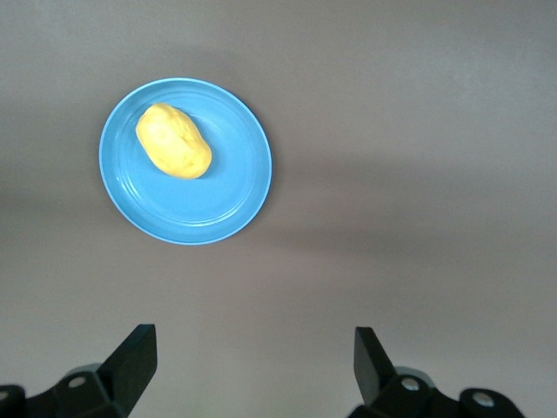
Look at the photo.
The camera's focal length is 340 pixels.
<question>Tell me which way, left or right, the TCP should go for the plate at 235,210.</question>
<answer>Looks like left.</answer>
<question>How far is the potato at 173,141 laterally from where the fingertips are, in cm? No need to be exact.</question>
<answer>Around 10cm left.</answer>
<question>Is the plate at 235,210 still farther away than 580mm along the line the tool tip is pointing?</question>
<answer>no</answer>
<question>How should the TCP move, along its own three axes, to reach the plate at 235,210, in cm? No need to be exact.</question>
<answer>It's 4cm left, 3cm up and 27cm forward in the gripper's frame.</answer>
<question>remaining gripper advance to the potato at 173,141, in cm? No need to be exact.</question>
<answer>21cm or so.</answer>
